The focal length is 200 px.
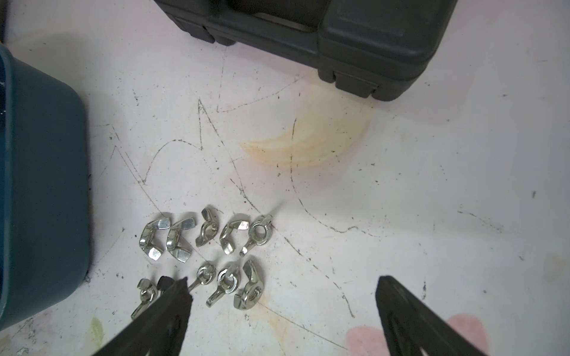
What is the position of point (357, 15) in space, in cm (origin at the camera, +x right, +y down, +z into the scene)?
(4.3, -9.0, 11.8)

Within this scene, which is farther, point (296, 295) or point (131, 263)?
point (131, 263)

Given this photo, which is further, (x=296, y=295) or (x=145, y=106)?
(x=145, y=106)

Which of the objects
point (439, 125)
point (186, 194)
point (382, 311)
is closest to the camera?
point (382, 311)

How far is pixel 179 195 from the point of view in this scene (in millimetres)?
200

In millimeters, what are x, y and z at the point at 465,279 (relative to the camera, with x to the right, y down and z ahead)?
(137, 72, 155)

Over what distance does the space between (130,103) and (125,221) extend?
0.120m

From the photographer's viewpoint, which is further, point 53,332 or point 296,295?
point 53,332

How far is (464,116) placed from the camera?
0.538 ft

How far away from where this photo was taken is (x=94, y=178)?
8.64 inches

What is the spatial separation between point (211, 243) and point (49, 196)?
5.83 inches

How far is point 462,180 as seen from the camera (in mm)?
161

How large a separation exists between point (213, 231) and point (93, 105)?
0.672ft

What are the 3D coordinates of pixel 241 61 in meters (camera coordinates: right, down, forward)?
(-0.044, -0.110, 0.201)

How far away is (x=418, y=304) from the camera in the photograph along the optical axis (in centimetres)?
7.6

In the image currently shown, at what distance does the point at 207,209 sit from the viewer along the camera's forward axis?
0.188 metres

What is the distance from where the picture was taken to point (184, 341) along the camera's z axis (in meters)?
0.188

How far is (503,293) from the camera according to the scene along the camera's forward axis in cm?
15.1

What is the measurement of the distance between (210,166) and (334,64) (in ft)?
0.452

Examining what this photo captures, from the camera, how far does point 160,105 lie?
0.697 feet

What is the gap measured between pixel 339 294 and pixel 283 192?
92mm

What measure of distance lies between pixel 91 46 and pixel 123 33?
0.150 ft

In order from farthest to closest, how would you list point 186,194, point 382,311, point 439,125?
point 186,194, point 439,125, point 382,311
